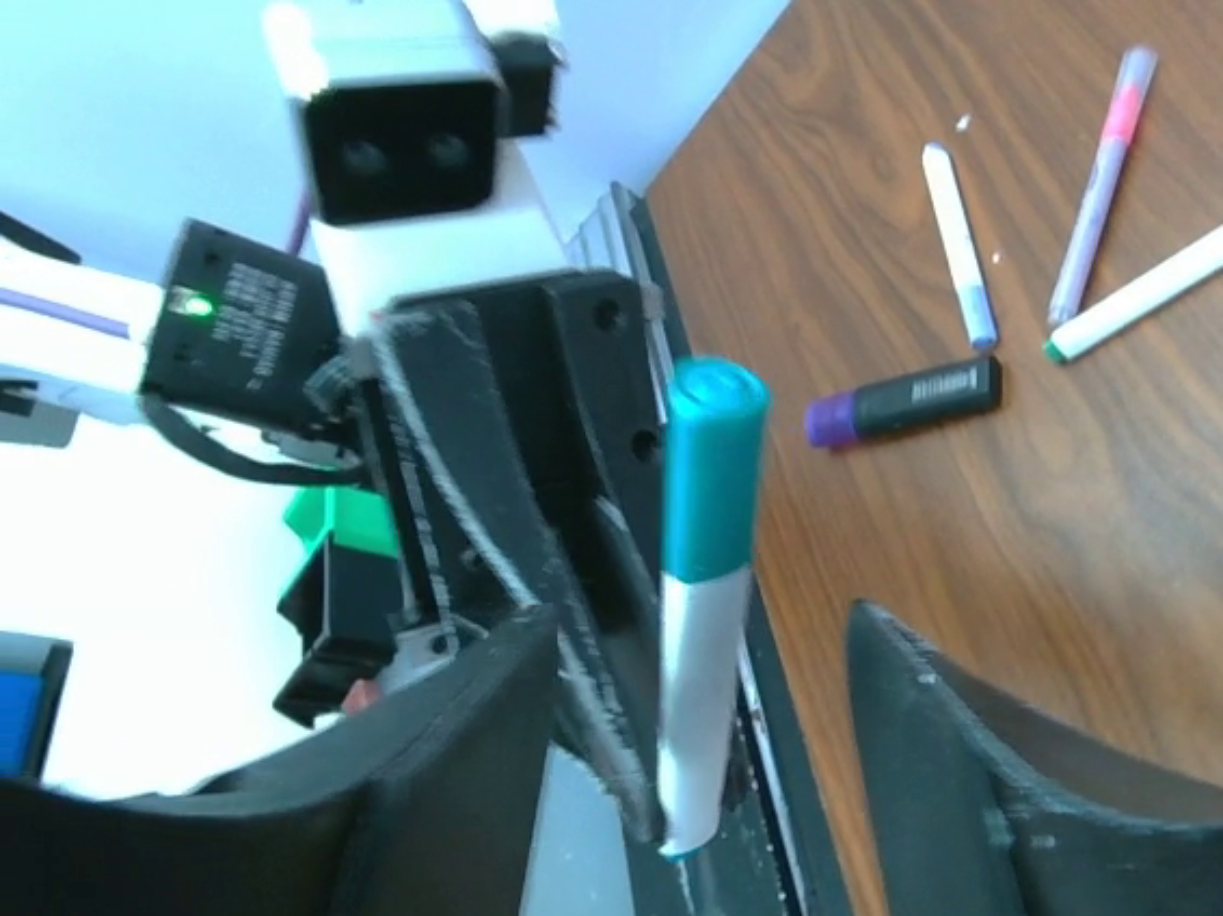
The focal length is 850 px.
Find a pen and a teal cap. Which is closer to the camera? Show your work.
Pen: at (1135, 70), depth ≈ 35.4 cm
Teal cap: at (718, 398), depth ≈ 9.6 cm
Depths: 9.6 < 35.4
Closer to the camera: teal cap
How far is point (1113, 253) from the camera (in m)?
0.349
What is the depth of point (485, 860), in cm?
10.0
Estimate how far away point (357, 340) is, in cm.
19.2
